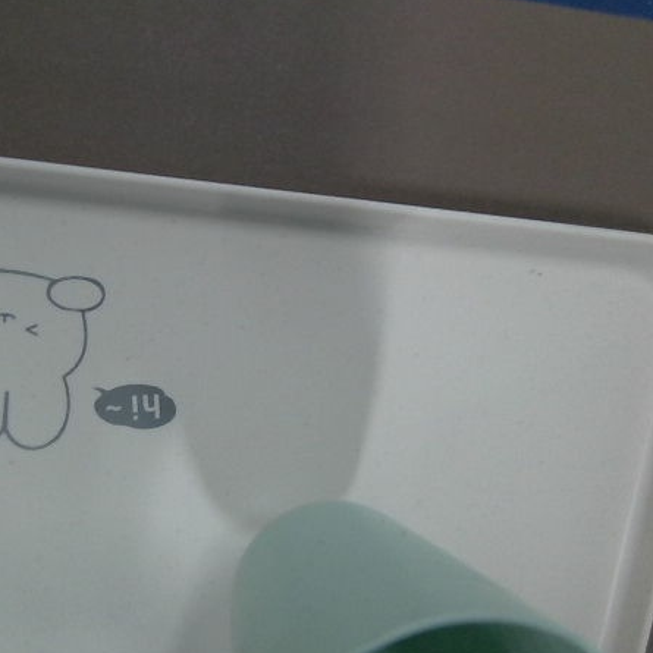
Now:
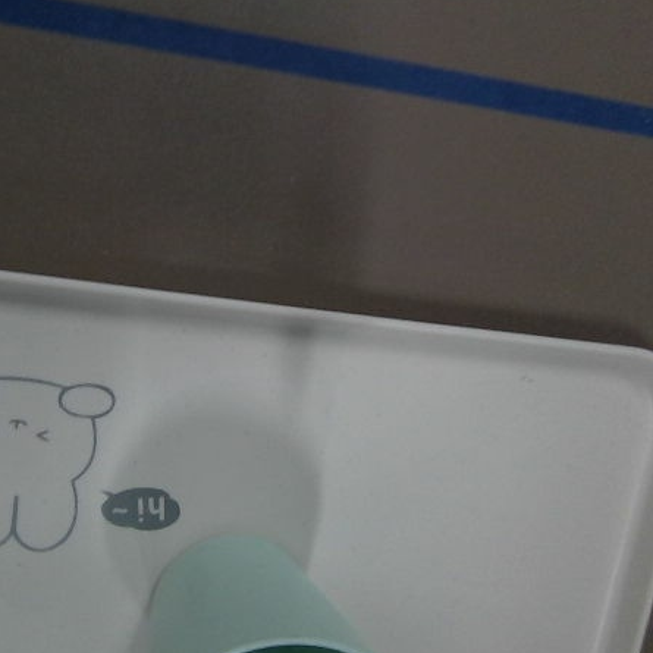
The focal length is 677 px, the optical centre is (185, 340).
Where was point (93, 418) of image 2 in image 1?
[83, 312]
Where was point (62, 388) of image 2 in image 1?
[50, 280]
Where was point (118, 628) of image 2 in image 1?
[113, 530]
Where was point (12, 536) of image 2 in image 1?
[3, 433]
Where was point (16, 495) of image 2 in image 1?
[7, 390]
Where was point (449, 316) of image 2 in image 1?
[451, 204]
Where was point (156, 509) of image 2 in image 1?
[151, 407]
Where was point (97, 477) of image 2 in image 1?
[89, 373]
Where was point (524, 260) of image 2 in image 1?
[530, 145]
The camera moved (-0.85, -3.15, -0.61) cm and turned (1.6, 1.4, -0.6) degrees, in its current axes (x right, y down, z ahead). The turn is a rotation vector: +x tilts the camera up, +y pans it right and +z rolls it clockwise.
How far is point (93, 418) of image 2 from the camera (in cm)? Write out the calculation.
Match in image 1: (83, 312)
Lens distortion: small
Corrected for the turn = (83, 312) rotated by (-1.6, -1.4, 0.6) degrees = (66, 330)
Parallax in y = 330 - 418 = -88 px
Pixels from centre = 330 - 340 = -10 px
Depth = (focal length * move down - pixels from centre * move ahead) / parallax = (677 * (-3.15) - (-10) * (-0.61)) / (-88) = (-2132.55 - 6.1) / (-88) = -2138.65 / (-88) = 24.3 cm
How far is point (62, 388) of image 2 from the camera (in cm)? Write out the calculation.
Match in image 1: (50, 280)
Lens distortion: small
Corrected for the turn = (50, 280) rotated by (-1.6, -1.4, 0.6) degrees = (34, 297)
Parallax in y = 297 - 388 = -91 px
Pixels from centre = 297 - 340 = -43 px
Depth = (focal length * move down - pixels from centre * move ahead) / parallax = (677 * (-3.15) - (-43) * (-0.61)) / (-91) = (-2132.55 - 26.23) / (-91) = -2158.78 / (-91) = 23.7 cm
